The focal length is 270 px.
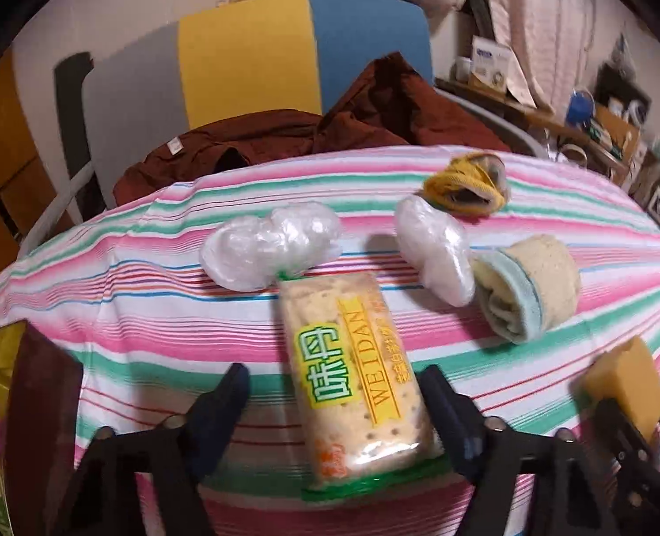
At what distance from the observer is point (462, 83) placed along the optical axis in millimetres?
846

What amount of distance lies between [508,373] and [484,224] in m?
0.131

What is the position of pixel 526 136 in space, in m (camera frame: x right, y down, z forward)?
(0.461, -0.328, 0.463)

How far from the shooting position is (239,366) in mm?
98

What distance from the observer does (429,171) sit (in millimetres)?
254

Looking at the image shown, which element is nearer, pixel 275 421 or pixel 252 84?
pixel 275 421

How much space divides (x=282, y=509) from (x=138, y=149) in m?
0.907

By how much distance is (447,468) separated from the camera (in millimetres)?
83

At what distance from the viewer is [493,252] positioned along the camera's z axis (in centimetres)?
12.4

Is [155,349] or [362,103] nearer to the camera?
[155,349]

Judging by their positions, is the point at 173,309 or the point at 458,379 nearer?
the point at 458,379

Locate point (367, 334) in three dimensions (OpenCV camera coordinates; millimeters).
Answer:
(15, 27, 109)

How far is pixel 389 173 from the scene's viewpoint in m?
0.249

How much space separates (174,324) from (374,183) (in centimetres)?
19.6

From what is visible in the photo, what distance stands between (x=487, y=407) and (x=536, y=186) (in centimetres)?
28.7

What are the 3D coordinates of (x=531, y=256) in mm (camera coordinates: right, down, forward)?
(106, -9, 114)

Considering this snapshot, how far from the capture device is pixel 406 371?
99mm

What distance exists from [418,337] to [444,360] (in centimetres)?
1.9

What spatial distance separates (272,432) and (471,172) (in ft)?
0.718

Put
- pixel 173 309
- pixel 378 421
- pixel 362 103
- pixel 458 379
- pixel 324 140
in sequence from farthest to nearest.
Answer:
pixel 362 103, pixel 324 140, pixel 173 309, pixel 458 379, pixel 378 421

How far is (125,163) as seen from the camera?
62.5 centimetres

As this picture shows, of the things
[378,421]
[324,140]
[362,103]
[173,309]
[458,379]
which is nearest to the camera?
[378,421]

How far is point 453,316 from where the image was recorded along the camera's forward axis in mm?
139
